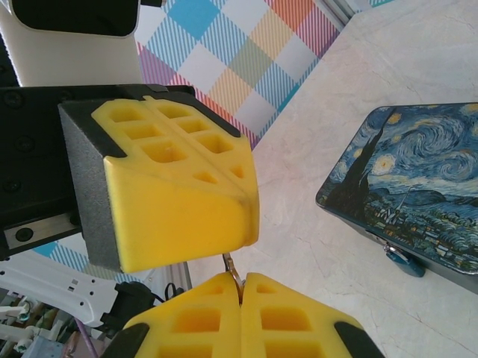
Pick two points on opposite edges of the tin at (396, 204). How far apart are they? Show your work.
Actual size ≈ 15.5 cm
Edges: (396, 106), (396, 263)
Apparent size = 263 - 106 = 157 px
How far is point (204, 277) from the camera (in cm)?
57.6
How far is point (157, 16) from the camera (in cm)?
65.0
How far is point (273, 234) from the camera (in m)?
0.475
